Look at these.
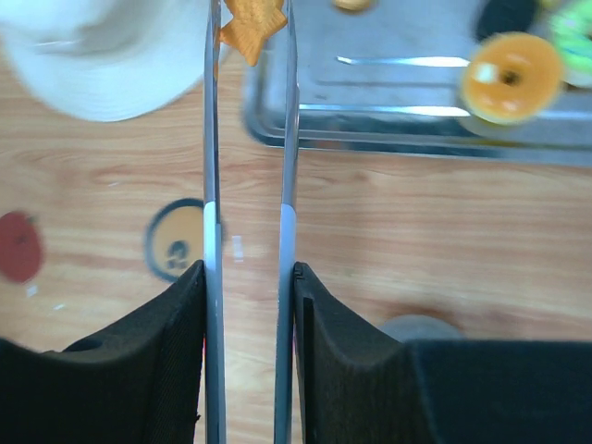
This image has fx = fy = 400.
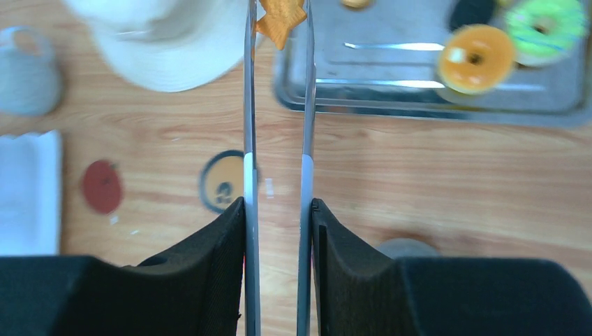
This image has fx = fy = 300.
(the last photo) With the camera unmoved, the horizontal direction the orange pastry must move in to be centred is left.
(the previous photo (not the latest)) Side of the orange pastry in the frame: right.
